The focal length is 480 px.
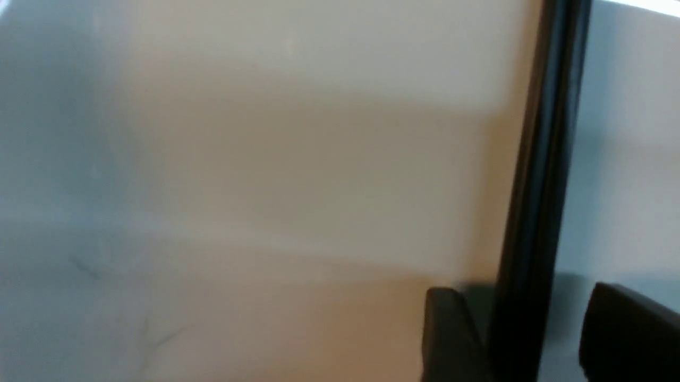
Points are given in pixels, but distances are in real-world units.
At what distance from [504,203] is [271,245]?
0.061 m

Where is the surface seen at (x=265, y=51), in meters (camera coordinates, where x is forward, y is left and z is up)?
(0.111, 0.019, 0.034)

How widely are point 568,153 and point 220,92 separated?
0.084 metres

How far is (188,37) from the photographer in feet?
0.357

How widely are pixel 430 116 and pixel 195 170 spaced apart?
2.31 inches

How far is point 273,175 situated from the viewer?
119mm

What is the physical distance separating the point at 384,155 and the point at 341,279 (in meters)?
0.035

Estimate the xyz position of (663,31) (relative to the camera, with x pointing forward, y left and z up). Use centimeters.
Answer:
(11.7, -7.6, 4.1)

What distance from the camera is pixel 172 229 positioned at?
12.0 cm

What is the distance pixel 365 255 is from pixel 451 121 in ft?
0.134

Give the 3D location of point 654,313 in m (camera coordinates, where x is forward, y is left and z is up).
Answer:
(0.096, -0.060, -0.023)

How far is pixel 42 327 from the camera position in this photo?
0.123 m

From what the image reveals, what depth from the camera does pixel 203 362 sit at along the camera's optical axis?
0.428 feet

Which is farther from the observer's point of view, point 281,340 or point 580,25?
point 281,340

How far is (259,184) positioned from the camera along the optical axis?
11.9 cm

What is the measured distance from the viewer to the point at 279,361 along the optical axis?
13.2 centimetres

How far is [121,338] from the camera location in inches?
4.95

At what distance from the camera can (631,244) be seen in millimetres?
131
